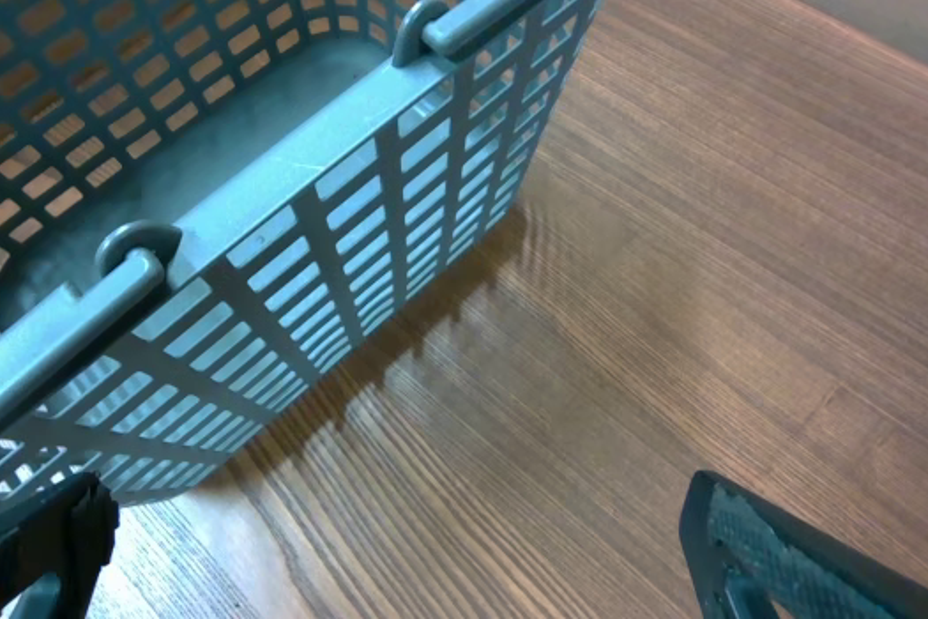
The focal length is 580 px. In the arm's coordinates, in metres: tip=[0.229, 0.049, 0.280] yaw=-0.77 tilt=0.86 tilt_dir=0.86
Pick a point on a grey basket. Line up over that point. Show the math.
Grey basket: at (248, 218)
Where the gripper would land: (427, 535)
Gap right in the picture ≈ -0.038 m
Gap up in the picture ≈ 0.069 m
Picture right, in the arm's axes = (cos(yaw), sin(yaw)) = (cos(-0.77), sin(-0.77)) = (0.718, -0.696)
Picture up, in the arm's axes = (-sin(yaw), cos(yaw)) = (0.696, 0.718)
Move = gap right × picture right + gap up × picture up = -0.038 × (0.718, -0.696) + 0.069 × (0.696, 0.718) = (0.021, 0.076) m
Goal = tip + move = (0.229, 0.049) + (0.021, 0.076) = (0.250, 0.125) m
Distance to move = √(0.021² + 0.076²) = 0.079 m
Lined up before the move (within 0.02 m)? 0.079 ≥ 0.02, so no
